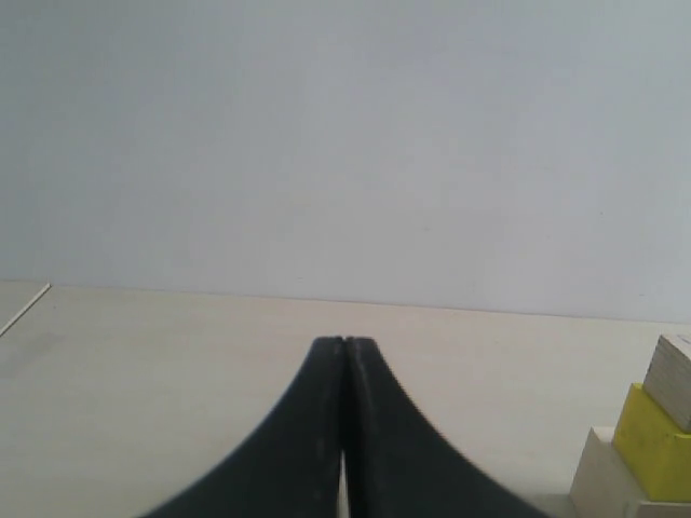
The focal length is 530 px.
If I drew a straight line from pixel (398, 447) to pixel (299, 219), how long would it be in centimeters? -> 65.9 cm
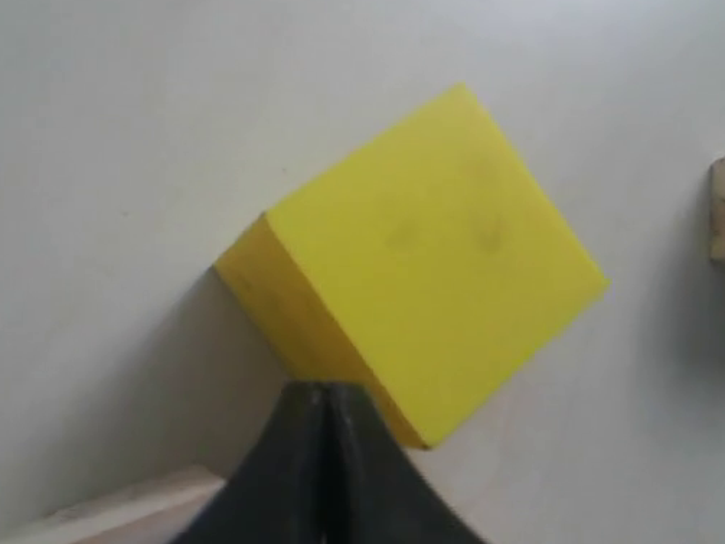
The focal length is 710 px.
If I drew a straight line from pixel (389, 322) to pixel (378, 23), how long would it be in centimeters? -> 12.7 cm
